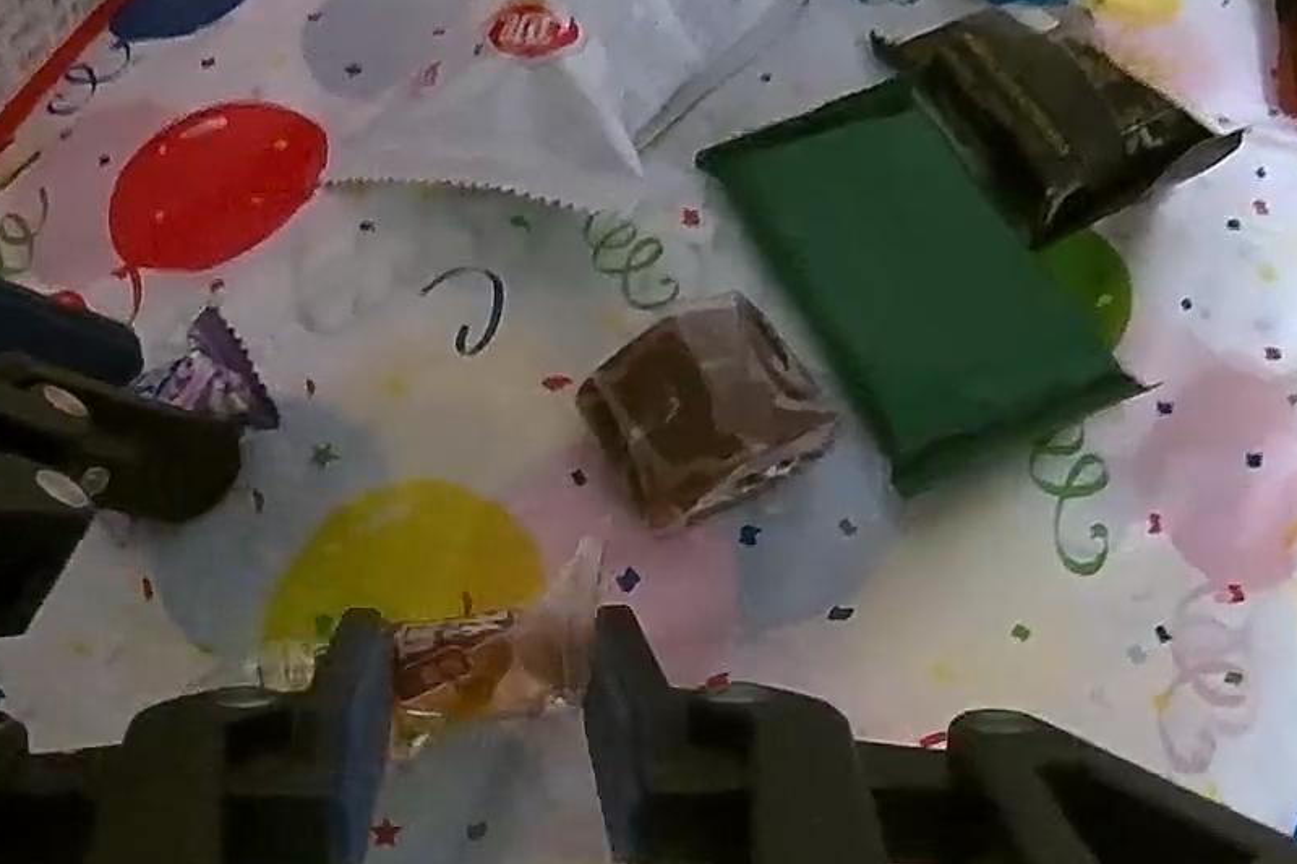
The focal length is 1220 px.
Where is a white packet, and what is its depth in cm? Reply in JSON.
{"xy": [626, 33], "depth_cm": 22.0}
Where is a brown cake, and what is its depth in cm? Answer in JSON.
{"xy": [699, 422], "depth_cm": 17.8}
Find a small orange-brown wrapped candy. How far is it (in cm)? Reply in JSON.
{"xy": [474, 665], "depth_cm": 13.8}
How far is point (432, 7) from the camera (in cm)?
27.5
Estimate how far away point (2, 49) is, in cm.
24.8
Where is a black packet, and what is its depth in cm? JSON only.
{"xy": [1064, 114], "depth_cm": 21.2}
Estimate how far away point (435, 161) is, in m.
0.218
